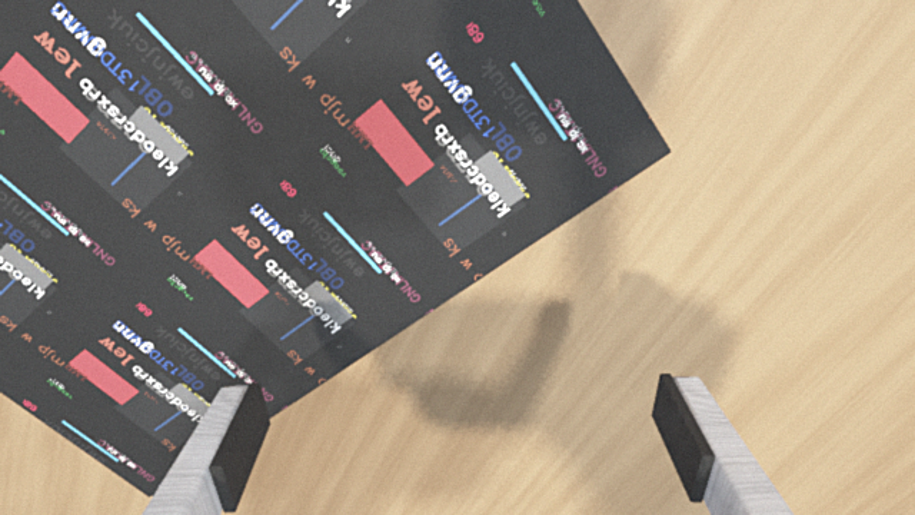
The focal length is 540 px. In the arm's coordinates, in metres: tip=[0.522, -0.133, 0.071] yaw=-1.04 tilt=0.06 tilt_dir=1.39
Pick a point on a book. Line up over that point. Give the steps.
Book: pixel (273, 190)
Going straight down, the gripper lands at: (466, 256)
Error right in the image ≈ -0.048 m
Error up in the image ≈ 0.031 m
Image right, in the arm's axes = (cos(yaw), sin(yaw)) = (cos(-1.04), sin(-1.04)) = (0.506, -0.862)
Image up, in the arm's axes = (-sin(yaw), cos(yaw)) = (0.862, 0.506)
Move = error right × image right + error up × image up = -0.048 × (0.506, -0.862) + 0.031 × (0.862, 0.506) = (0.002, 0.057) m
Goal = tip + move = (0.522, -0.133) + (0.002, 0.057) = (0.524, -0.076) m
Length of the move = √(0.002² + 0.057²) = 0.057 m
Lined up before moving (within 0.02 m)? 0.057 ≥ 0.02, so no
